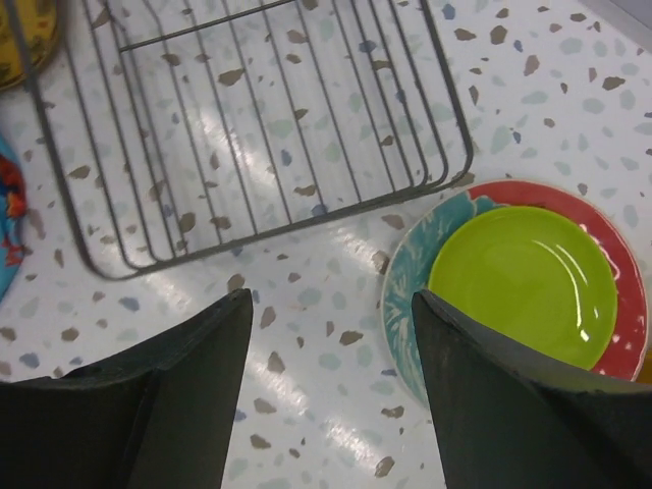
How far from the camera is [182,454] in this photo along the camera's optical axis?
86 mm

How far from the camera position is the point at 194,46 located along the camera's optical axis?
14.54 inches

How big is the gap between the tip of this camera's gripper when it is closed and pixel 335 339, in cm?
21.0

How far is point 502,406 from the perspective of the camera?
0.072 m

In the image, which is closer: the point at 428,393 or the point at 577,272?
the point at 428,393

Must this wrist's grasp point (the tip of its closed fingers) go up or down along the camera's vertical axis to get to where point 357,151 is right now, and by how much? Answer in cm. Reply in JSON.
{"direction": "up", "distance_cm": 10.7}

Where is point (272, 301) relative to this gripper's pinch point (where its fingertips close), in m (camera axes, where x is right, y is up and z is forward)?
(-0.053, -0.026, 0.204)

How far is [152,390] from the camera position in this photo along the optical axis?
0.072m

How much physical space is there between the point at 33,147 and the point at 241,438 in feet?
1.075

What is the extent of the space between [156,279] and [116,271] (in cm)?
3.8

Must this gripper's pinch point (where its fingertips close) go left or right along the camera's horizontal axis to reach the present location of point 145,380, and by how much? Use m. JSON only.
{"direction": "left", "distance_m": 0.032}

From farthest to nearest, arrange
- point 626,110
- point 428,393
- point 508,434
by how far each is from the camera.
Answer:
point 626,110 > point 428,393 > point 508,434

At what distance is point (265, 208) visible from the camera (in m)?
0.359

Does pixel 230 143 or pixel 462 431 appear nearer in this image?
pixel 462 431

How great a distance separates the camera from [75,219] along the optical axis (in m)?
0.362

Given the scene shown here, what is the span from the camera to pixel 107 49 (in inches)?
14.60

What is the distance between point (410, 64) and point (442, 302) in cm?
30.1

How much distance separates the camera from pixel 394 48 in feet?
1.197

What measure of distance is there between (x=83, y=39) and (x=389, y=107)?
295 mm

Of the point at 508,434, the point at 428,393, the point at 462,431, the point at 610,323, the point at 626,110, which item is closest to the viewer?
the point at 508,434

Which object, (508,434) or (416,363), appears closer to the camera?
(508,434)

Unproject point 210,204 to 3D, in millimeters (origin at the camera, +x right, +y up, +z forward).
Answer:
(-111, 42, 360)

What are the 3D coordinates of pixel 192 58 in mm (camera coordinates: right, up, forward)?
(-132, 178, 369)

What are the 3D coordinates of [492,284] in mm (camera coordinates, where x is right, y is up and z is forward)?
(133, -29, 336)

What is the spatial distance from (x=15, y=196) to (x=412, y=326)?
1.206 ft

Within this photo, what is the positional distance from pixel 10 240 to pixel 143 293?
12.3cm

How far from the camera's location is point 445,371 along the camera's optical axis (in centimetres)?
10.8
